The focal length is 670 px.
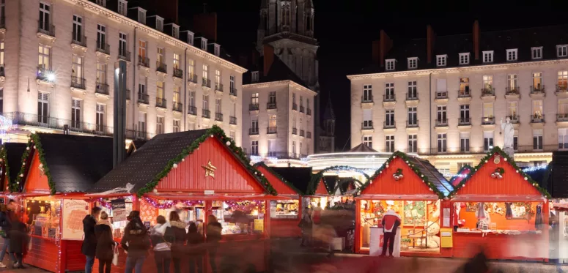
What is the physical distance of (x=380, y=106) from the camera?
64.8 m

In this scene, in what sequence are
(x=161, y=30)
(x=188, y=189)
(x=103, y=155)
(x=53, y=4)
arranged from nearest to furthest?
1. (x=188, y=189)
2. (x=103, y=155)
3. (x=53, y=4)
4. (x=161, y=30)

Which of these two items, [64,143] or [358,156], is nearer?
[64,143]

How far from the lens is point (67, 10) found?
4147cm

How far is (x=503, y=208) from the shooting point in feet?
81.9

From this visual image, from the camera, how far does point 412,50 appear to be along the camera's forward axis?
65000mm

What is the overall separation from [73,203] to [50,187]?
870mm

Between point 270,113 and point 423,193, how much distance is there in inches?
1872

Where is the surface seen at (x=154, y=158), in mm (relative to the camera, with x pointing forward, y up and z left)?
(16781, -548, 3232)

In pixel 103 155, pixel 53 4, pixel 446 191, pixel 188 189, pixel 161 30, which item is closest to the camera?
pixel 188 189

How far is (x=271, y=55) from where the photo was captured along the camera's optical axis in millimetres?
73188

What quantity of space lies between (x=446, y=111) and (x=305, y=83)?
21.5 metres

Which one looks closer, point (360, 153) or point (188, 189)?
point (188, 189)

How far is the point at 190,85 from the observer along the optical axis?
55281 mm

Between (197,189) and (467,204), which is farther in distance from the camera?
(467,204)

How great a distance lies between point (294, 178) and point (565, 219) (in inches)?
589

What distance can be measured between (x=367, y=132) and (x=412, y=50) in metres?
9.04

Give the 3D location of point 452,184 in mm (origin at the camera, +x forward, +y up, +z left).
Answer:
(27172, -1951, -6800)

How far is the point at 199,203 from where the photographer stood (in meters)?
17.7

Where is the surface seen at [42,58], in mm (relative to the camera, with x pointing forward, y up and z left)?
(39906, 4646, 14286)

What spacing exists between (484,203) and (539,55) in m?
40.2

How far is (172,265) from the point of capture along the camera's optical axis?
15945mm

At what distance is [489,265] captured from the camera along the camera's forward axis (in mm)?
11266
